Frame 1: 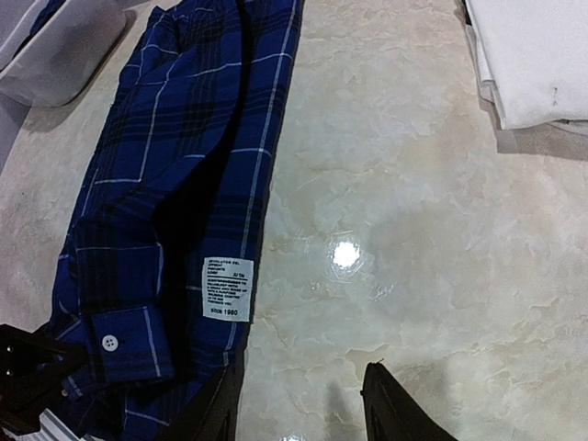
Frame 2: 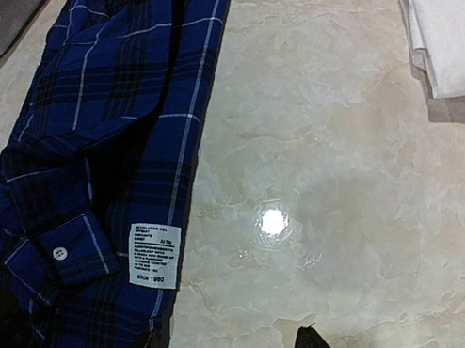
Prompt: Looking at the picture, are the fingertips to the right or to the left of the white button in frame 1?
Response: right

